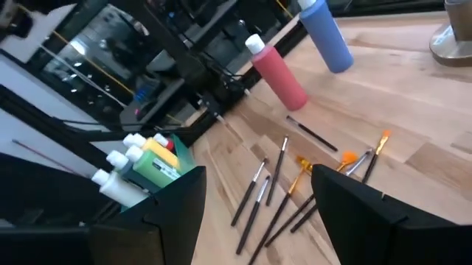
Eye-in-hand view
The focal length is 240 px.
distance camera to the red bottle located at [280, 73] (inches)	17.3
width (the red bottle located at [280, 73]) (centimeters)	4.7
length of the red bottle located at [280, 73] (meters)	0.170
